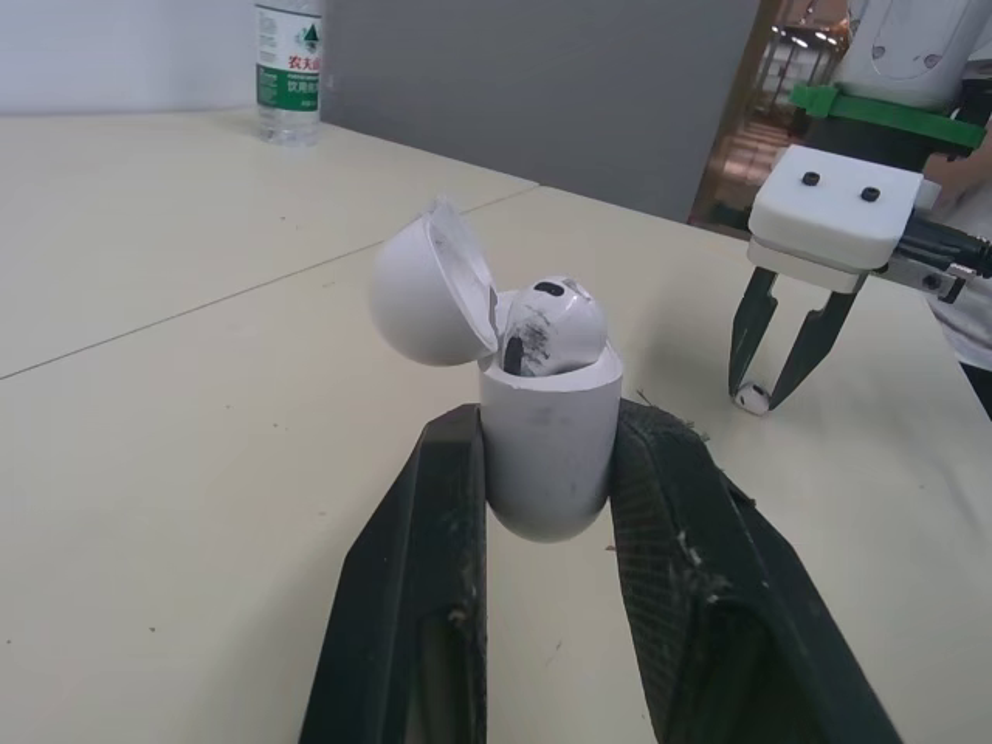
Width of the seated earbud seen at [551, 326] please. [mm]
14 millimeters

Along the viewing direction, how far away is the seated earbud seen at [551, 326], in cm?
8 centimeters

